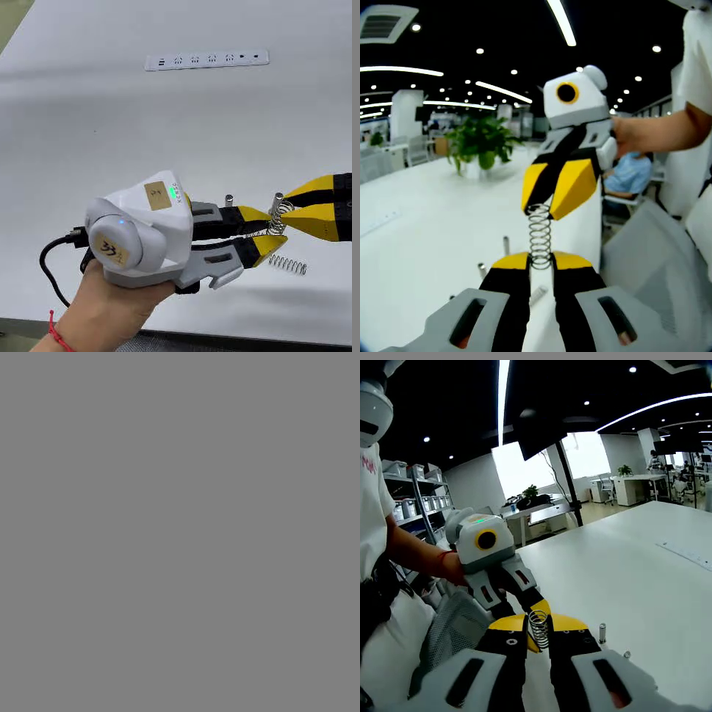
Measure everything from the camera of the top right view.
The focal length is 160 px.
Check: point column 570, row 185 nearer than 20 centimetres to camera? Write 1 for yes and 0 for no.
1
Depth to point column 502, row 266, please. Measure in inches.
The camera is 3.1 inches from point column 502, row 266.
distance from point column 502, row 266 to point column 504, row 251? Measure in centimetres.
It's about 21.7 centimetres.
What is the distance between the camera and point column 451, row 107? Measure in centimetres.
Its depth is about 488.4 centimetres.
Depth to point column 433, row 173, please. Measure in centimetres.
It's roughly 74.8 centimetres from the lens.
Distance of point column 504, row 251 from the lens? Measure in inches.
Depth: 10.6 inches.
